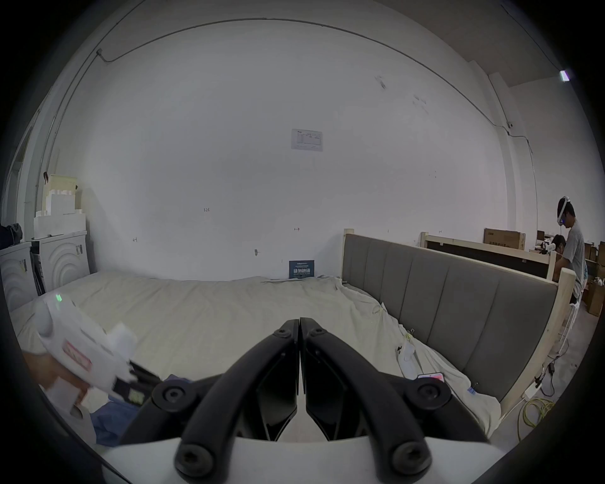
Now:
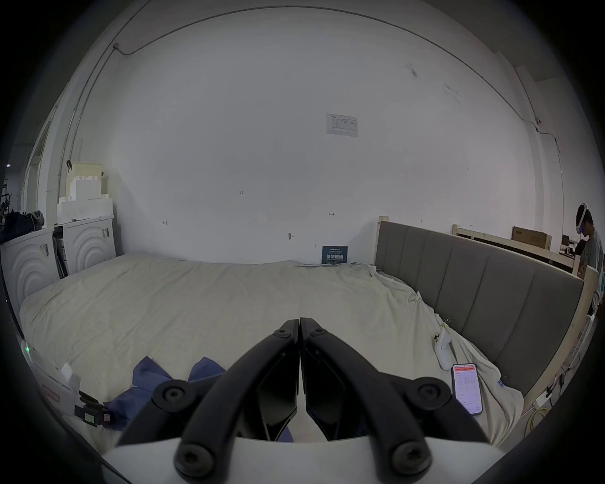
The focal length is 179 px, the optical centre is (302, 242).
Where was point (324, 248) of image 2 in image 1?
[291, 262]
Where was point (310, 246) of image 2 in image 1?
[277, 261]
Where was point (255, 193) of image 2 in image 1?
[221, 210]
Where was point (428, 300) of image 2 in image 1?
[392, 311]
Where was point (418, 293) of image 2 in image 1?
[382, 304]
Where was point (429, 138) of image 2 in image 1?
[395, 149]
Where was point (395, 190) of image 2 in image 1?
[360, 203]
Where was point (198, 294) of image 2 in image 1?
[166, 313]
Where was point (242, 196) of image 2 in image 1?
[208, 213]
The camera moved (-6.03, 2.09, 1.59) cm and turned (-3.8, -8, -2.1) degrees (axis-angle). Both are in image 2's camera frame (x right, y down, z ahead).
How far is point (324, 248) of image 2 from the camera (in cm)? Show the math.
Match in image 1: (291, 262)
Lens distortion: small
Without the rotation = (291, 262) rotated by (3.8, 8, 2.1) degrees = (316, 250)
Shift in x = 316 - 324 = -8 px, too small to triangulate
Estimated depth: about 120.1 cm
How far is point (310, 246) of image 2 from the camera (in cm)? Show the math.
Match in image 1: (277, 261)
Lens distortion: small
Without the rotation = (277, 261) rotated by (3.8, 8, 2.1) degrees = (302, 248)
Shift in x = 302 - 310 = -8 px, too small to triangulate
Estimated depth: about 119.4 cm
